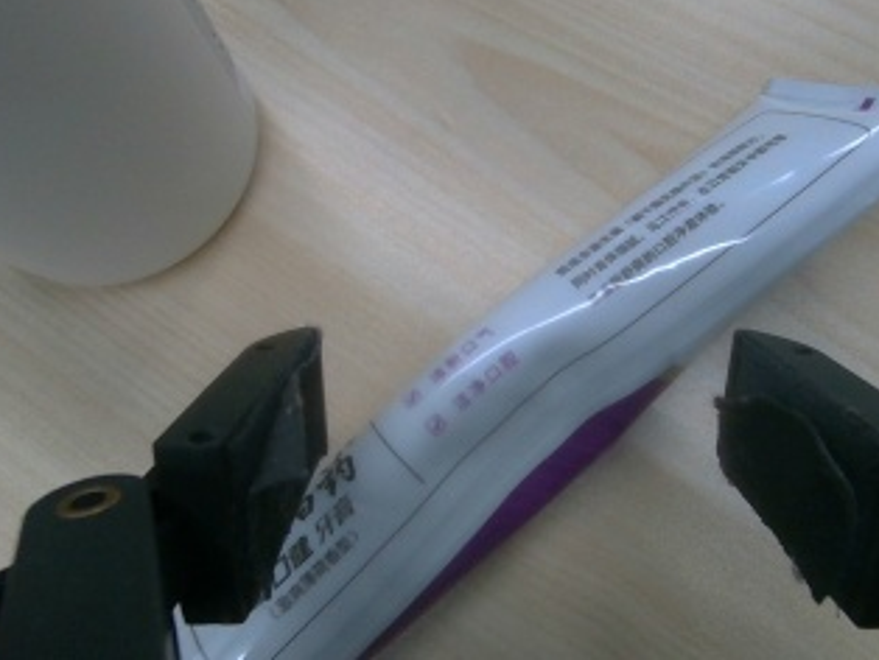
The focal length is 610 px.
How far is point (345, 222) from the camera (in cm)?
14.7
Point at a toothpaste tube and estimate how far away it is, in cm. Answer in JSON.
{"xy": [538, 387], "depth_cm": 11.0}
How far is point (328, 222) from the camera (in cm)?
14.7
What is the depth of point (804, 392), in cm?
7.6
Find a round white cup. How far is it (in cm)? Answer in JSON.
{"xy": [65, 116], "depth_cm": 9.3}
